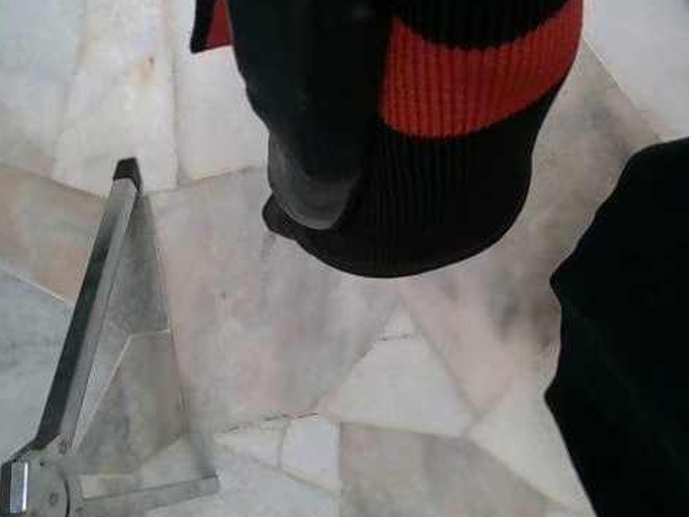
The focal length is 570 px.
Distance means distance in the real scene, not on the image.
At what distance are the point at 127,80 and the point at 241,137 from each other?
0.142 metres

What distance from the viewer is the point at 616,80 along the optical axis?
24.02 inches

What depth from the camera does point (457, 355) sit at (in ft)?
2.283

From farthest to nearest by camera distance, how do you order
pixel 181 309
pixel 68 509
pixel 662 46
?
pixel 181 309, pixel 662 46, pixel 68 509

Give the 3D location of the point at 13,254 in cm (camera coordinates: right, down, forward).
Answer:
(-40.3, -0.5, 70.5)

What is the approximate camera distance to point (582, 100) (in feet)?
2.023

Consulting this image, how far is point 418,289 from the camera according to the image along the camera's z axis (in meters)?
0.678

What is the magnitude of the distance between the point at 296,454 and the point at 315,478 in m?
0.043

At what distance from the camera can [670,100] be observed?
61.0cm

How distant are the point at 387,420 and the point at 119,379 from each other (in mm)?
343

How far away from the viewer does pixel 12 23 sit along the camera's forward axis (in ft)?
2.112

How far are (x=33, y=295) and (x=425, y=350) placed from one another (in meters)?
0.486

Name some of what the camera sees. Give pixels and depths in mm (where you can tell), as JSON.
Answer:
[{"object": "marble floor", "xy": [324, 348], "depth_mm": 703}, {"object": "red band", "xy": [468, 90]}]

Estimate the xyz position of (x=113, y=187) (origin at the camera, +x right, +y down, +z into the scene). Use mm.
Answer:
(-253, -78, 634)

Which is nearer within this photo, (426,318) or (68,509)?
(68,509)

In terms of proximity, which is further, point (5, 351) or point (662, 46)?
point (5, 351)

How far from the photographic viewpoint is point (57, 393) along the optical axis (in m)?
0.473

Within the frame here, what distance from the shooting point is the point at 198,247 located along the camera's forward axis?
0.684 m
